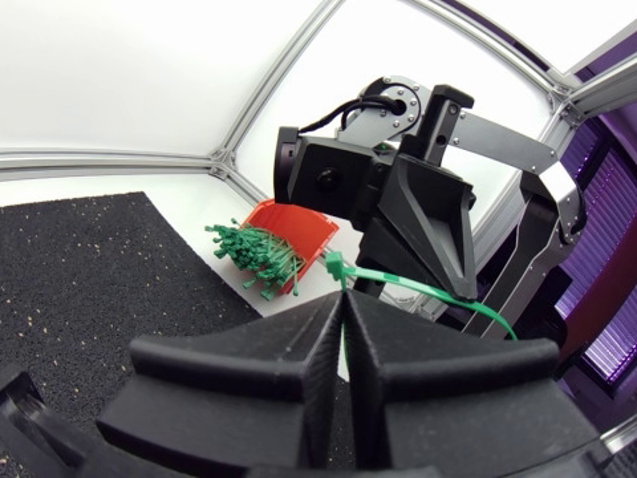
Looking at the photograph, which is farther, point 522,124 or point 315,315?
point 522,124

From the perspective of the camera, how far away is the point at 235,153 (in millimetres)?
865

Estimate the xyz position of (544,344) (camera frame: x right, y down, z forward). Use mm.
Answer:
(37, 18, 37)

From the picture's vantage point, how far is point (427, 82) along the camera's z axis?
0.667 m

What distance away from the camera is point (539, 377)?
0.036 m

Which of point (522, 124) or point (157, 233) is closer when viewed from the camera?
point (157, 233)

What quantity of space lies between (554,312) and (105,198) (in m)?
1.705

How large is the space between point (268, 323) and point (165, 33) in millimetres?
614

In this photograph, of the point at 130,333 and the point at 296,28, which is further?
the point at 296,28

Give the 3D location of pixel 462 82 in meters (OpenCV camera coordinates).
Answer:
(0.369, -0.402, 0.639)

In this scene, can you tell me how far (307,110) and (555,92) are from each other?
2.250ft

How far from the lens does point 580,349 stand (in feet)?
3.891

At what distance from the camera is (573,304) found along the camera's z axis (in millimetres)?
1962

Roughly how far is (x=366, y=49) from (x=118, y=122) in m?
0.649

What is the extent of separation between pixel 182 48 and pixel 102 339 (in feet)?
1.811

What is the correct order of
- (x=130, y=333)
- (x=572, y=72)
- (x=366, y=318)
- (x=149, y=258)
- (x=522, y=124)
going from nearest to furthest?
1. (x=366, y=318)
2. (x=130, y=333)
3. (x=149, y=258)
4. (x=572, y=72)
5. (x=522, y=124)

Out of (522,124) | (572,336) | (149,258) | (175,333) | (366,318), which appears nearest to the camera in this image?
(366,318)

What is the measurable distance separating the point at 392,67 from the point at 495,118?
308 millimetres

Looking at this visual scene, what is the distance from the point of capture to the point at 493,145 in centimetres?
25.7

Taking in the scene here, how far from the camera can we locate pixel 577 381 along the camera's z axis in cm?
127.2

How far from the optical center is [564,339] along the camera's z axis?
41.00 inches

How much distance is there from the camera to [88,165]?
442mm

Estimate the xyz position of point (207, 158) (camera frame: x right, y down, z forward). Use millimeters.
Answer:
(-325, -226, 810)
